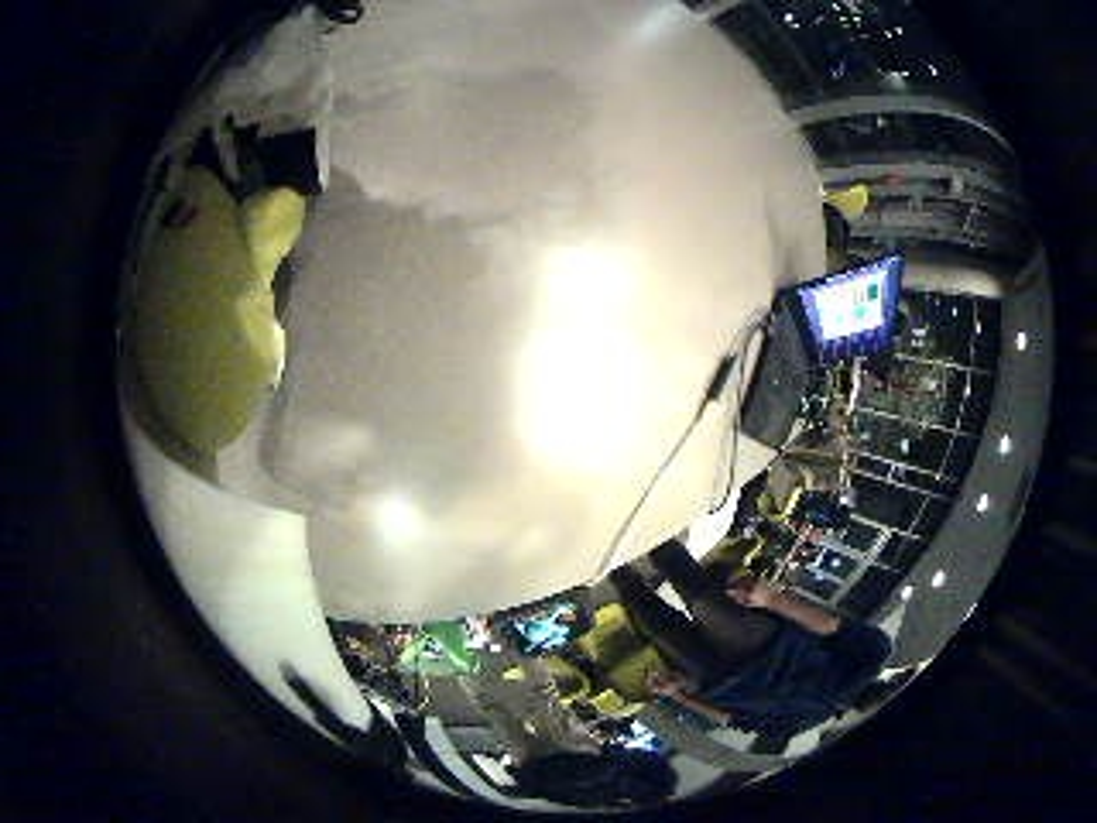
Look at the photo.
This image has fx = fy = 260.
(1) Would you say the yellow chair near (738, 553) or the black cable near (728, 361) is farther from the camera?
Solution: The yellow chair.
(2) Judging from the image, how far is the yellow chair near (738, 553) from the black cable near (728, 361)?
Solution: 2.629 m.
